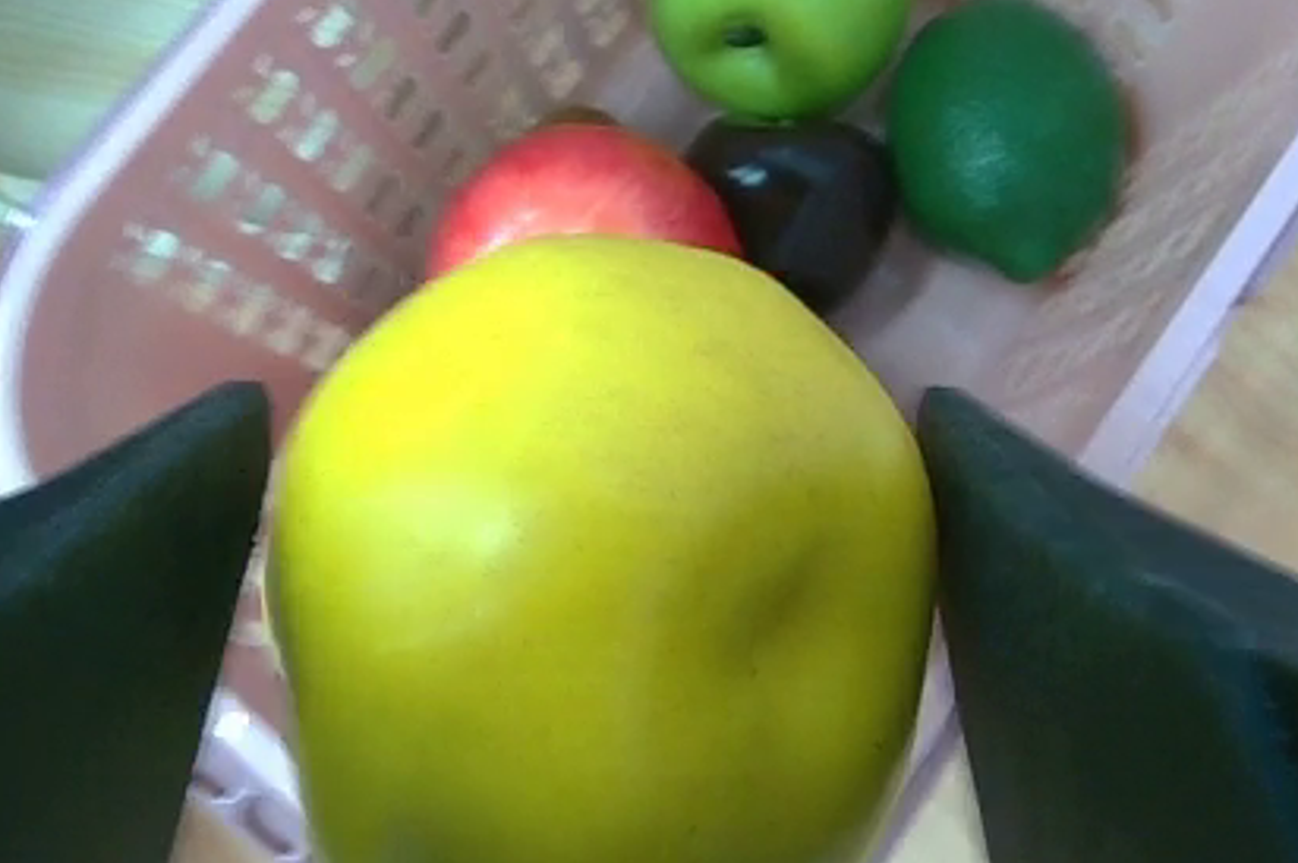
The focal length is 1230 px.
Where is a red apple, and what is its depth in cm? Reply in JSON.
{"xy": [565, 177], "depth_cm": 28.9}
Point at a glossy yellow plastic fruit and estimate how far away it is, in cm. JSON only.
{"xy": [600, 562], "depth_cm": 10.4}
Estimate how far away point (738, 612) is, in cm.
10.9
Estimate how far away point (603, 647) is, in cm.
10.3
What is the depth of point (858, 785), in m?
0.117
